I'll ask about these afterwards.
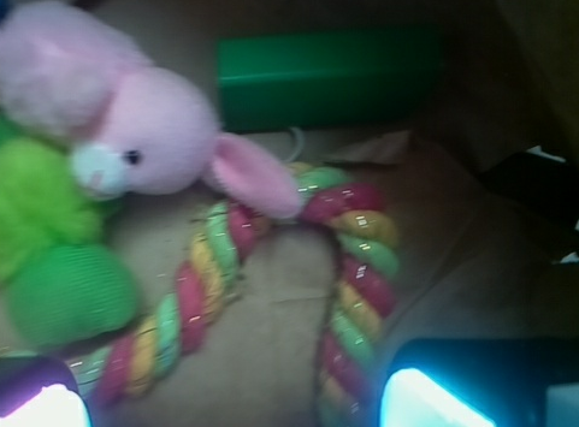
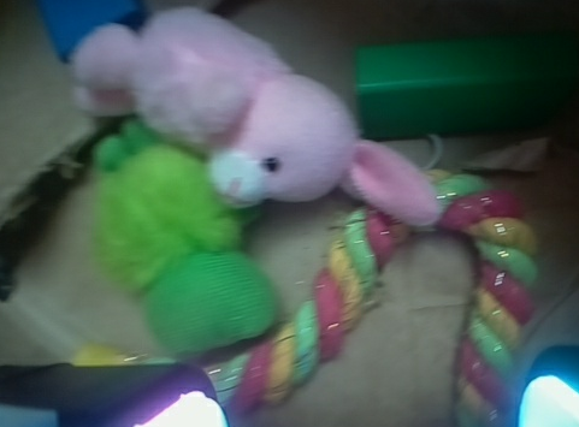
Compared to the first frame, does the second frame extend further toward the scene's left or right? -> Left.
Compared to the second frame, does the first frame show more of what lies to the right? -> Yes.
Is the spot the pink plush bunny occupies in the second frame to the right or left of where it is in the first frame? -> Right.
